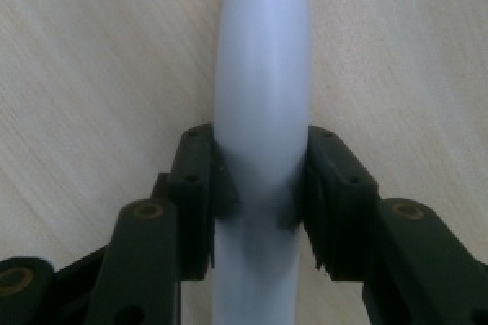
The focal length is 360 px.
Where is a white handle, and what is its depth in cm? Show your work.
Position in the image: (261, 97)
Opposite edges: (214, 127), (307, 130)
Apparent span = √((307 − 214)² + (130 − 127)²) = 93 px
Physical span ≈ 2.2 cm
Distance = focal length × physical span ÷ apparent span = 360 × 2.2 ÷ 93 = 8.5 cm
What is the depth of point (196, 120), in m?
0.112
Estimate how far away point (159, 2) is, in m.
0.102
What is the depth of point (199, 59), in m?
0.107
